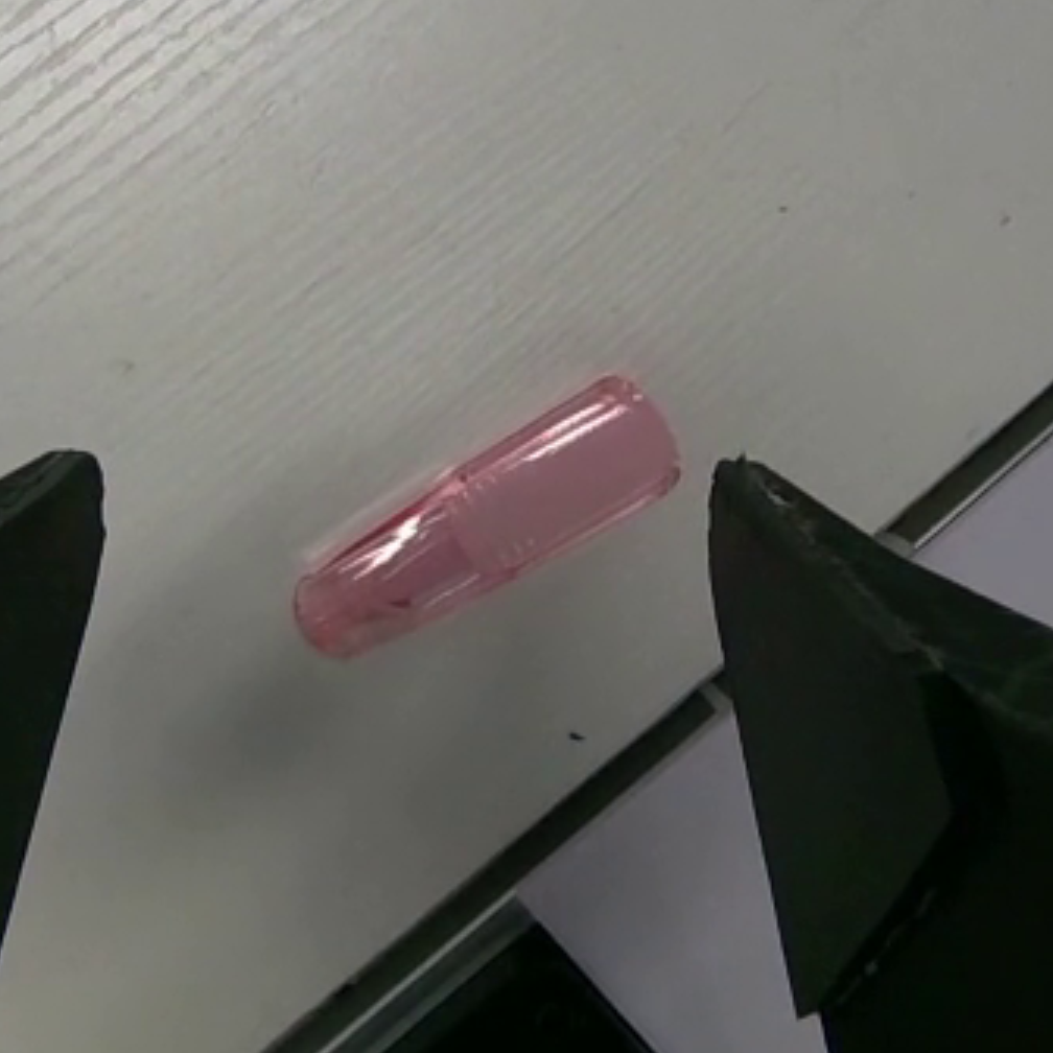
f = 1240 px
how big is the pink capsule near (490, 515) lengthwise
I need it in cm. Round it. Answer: 9
